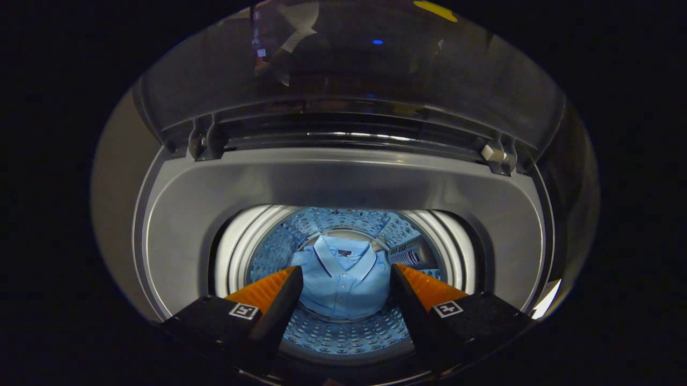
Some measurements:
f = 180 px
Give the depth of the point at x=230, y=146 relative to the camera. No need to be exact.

approx. 4 in

